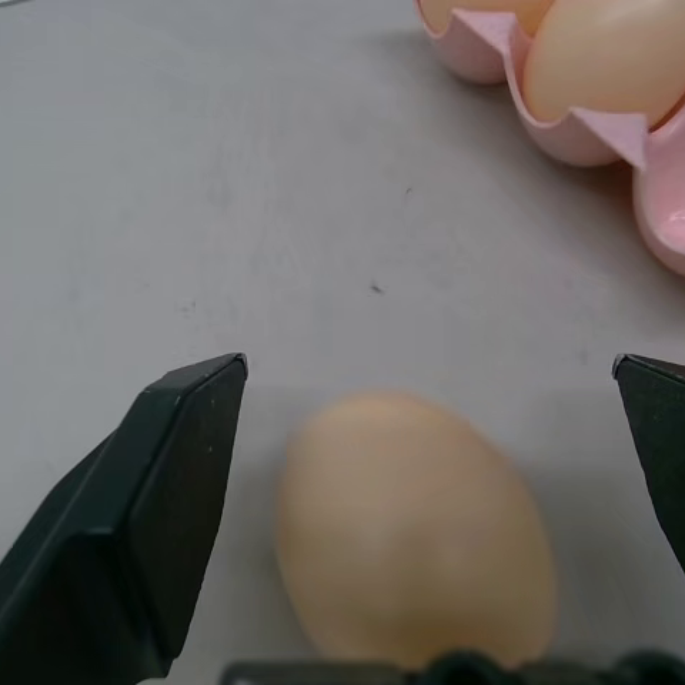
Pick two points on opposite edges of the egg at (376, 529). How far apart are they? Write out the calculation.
True size ≈ 4.4 cm
Endpoints: (274, 531), (542, 527)
Size in the image = sqrt((542 - 274)^2 + (531 - 527)^2) = 268 px
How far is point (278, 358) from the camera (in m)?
0.118
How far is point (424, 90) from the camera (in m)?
0.166
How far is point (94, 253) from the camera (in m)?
0.131
